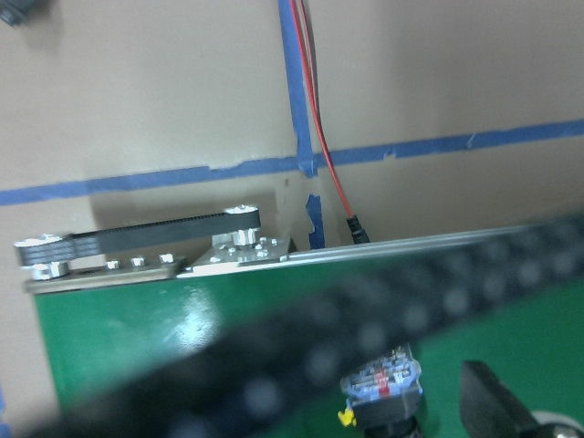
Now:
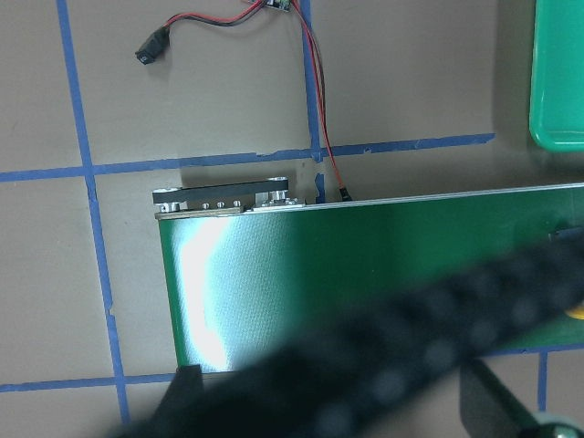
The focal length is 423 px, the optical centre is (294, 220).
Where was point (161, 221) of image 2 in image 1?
[35, 295]
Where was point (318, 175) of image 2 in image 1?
[310, 198]
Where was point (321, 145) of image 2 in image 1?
[314, 149]
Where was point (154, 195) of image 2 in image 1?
[19, 251]
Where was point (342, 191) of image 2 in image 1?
[351, 222]
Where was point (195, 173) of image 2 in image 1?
[114, 203]
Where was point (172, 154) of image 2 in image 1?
[75, 174]
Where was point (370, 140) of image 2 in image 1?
[394, 137]
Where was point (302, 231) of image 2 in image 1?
[283, 306]
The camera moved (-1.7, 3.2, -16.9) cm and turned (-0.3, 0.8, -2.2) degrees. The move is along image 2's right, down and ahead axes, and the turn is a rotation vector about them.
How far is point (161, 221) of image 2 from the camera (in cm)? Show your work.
Same point in image 1: (35, 295)
Lens distortion: small
Without the rotation = (35, 295) rotated by (0.3, -0.8, 2.2) degrees = (24, 283)
Disparity in x = 24 - 161 = -137 px
Pixels from centre = 24 - 294 = -270 px
Depth = (focal length * move right - pixels from centre * move ahead) / disparity = (423 * (-1.7) - (-270) * (-16.9)) / (-137) = (-719.1 - 4563) / (-137) = -5282.1 / (-137) = 38.6 cm
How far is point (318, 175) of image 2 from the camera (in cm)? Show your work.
Same point in image 1: (310, 198)
Lens distortion: small
Without the rotation = (310, 198) rotated by (0.3, -0.8, 2.2) degrees = (305, 196)
Disparity in y = 196 - 175 = 21 px
Pixels from centre = 196 - 220 = -24 px
Depth = (focal length * move down - pixels from centre * move ahead) / disparity = (423 * 3.2 - (-24) * (-16.9)) / 21 = (1353.6 - 405.6) / 21 = 948 / 21 = 45.1 cm
